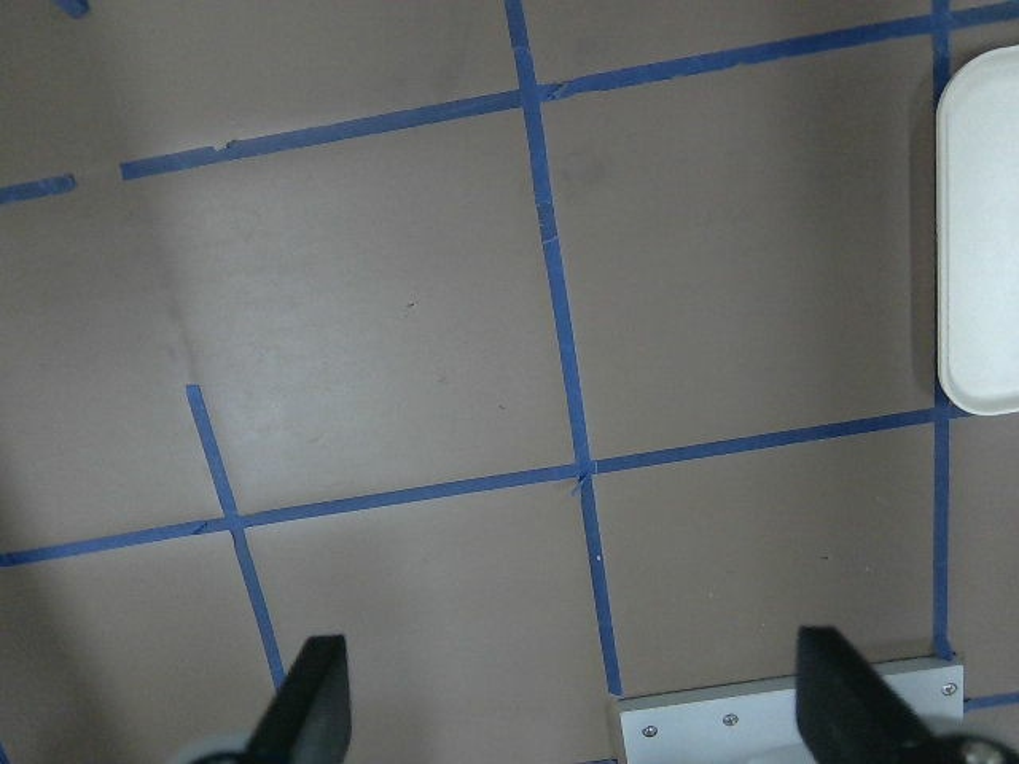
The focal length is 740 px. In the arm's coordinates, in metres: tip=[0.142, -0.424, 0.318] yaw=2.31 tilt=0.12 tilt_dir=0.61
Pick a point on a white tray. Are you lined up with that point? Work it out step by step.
White tray: at (978, 110)
Going straight down, the gripper lands at: (539, 356)
Error right in the picture ≈ 0.259 m
Error up in the picture ≈ 0.143 m
Picture right, in the arm's axes = (cos(yaw), sin(yaw)) = (cos(2.31), sin(2.31)) = (-0.674, 0.739)
Picture up, in the arm's axes = (-sin(yaw), cos(yaw)) = (-0.739, -0.674)
Move = error right · picture right + error up · picture up = 0.259 · (-0.674, 0.739) + 0.143 · (-0.739, -0.674) = (-0.280, 0.095) m
Target = tip + move = (0.142, -0.424) + (-0.280, 0.095) = (-0.138, -0.329) m
Length of the move = √((-0.280)² + 0.095²) = 0.296 m
Lined up (within 0.02 m)? 0.296 ≥ 0.02, so no
